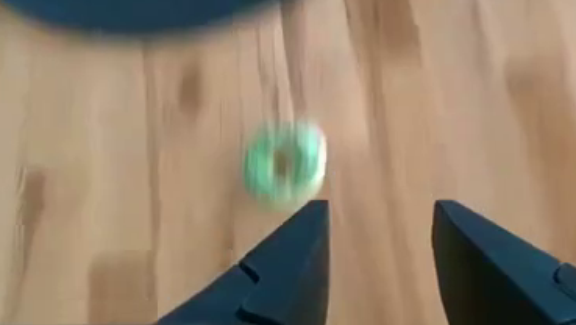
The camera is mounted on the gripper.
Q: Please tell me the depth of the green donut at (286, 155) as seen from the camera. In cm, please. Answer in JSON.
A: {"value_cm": 29.0}
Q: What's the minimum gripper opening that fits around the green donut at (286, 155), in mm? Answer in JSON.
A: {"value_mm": 46}
